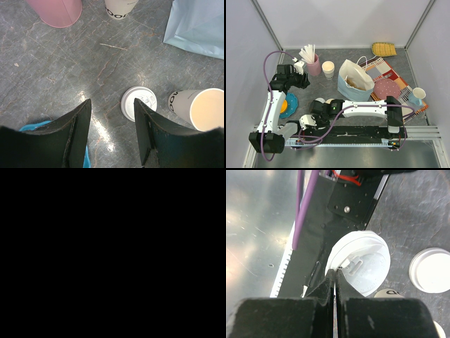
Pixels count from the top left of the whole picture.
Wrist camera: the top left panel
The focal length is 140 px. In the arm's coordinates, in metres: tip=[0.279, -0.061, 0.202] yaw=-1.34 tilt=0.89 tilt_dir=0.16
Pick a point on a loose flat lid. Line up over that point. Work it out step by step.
Loose flat lid: at (130, 103)
Spot straight below the gripper: (106, 92)
Gap right in the image ≈ 0.056 m
Gap up in the image ≈ -0.025 m
Image right, in the arm's axes = (cos(yaw), sin(yaw)) = (cos(-1.34), sin(-1.34)) = (0.229, -0.973)
Image up, in the arm's axes = (-sin(yaw), cos(yaw)) = (0.973, 0.229)
Move = gap right * image right + gap up * image up = 0.056 * (0.229, -0.973) + (-0.025) * (0.973, 0.229) = (-0.012, -0.060) m
Target = tip + move = (0.279, -0.061) + (-0.012, -0.060) = (0.267, -0.121) m
Distance to move = sqrt((-0.012)^2 + (-0.060)^2) = 0.061 m
Lined up before the move (within 0.02 m)? 0.061 >= 0.02, so no
